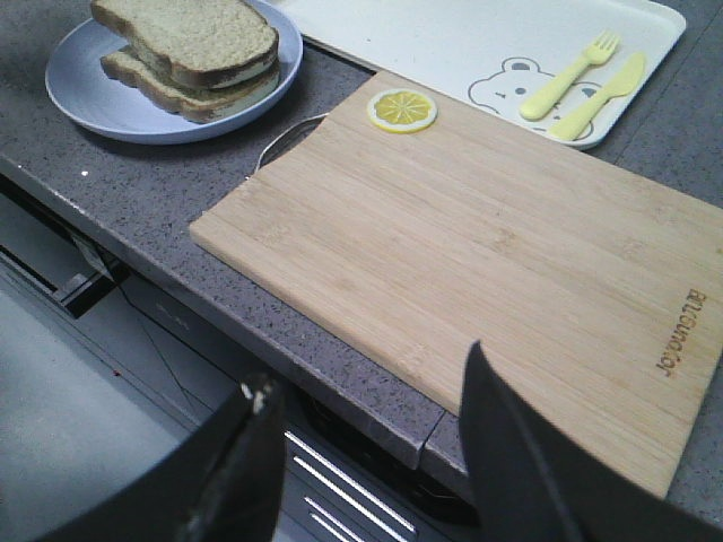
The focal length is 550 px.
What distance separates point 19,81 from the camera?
526 mm

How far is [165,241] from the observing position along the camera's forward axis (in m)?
0.406

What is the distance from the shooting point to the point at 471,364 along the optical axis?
0.107m

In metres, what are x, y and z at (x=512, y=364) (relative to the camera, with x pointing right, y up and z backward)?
(0.090, -0.062, -0.324)

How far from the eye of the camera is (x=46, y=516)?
1.058 m

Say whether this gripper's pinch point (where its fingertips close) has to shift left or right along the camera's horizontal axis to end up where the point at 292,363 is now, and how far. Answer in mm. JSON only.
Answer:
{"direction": "left", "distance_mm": 44}

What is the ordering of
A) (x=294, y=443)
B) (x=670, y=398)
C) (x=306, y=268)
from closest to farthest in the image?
1. (x=670, y=398)
2. (x=306, y=268)
3. (x=294, y=443)

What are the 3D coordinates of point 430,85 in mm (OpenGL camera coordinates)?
(67, 158, -512)

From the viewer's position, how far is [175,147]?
1.538ft

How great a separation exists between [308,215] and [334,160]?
2.32 inches

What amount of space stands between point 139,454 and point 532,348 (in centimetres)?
101.6

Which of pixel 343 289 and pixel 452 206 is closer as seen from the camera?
pixel 343 289

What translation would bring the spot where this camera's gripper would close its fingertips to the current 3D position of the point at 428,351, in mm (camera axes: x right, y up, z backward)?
(39, -24, -214)

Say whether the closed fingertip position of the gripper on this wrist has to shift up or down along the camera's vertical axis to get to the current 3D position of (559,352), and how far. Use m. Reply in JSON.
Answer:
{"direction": "down", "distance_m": 0.024}

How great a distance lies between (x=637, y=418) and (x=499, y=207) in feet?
0.539

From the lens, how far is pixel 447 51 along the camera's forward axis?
21.47 inches

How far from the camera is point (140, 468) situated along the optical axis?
110.6cm

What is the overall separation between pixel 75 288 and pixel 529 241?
0.512 meters

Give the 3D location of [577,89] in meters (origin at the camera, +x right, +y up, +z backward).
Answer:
(0.197, 0.151, -0.503)

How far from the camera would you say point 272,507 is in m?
0.103

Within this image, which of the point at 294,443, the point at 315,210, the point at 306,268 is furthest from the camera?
the point at 294,443

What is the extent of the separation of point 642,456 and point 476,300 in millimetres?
121

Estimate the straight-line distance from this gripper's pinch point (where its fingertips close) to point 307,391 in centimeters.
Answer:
25.1

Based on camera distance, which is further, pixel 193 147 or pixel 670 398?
pixel 193 147

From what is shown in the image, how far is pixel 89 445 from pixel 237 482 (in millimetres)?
1226

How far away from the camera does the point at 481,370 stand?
4.26 inches

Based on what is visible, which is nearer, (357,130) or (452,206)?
(452,206)
